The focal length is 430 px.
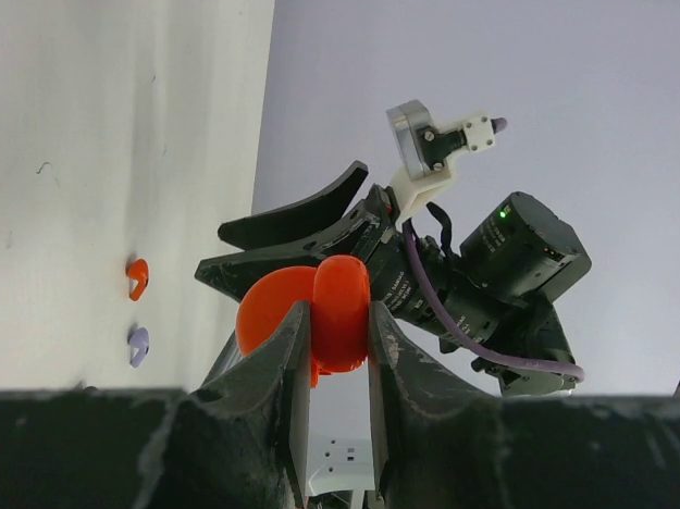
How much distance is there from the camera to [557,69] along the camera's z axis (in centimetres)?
69.2

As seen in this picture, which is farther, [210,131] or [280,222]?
[210,131]

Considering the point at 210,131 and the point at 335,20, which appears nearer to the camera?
the point at 210,131

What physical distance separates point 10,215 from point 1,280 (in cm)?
2.8

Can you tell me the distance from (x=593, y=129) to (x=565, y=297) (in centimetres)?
30.7

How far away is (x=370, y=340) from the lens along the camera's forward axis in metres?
0.12

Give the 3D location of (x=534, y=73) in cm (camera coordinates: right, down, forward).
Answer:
(32.5, -30.2, 69.5)

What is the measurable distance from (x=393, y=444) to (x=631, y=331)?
91.8 cm

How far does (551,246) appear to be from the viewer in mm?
249

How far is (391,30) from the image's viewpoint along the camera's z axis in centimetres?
68.7

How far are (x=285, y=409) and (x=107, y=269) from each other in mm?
231

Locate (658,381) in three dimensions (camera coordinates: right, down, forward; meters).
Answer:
(0.642, 0.255, 0.837)

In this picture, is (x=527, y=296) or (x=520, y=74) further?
(x=520, y=74)

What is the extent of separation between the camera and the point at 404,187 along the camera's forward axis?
0.27 meters

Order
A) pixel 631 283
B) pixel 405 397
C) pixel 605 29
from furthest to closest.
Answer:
1. pixel 631 283
2. pixel 605 29
3. pixel 405 397

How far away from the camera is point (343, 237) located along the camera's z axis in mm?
246

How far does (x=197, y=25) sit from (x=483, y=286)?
0.31 meters

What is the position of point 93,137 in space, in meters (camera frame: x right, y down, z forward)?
(-0.135, -0.064, 0.231)

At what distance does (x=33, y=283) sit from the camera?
20.2 cm

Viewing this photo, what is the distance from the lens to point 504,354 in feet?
0.99

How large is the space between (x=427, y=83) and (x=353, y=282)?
25.69 inches

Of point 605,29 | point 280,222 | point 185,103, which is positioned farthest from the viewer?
point 605,29

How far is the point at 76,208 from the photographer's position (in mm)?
227
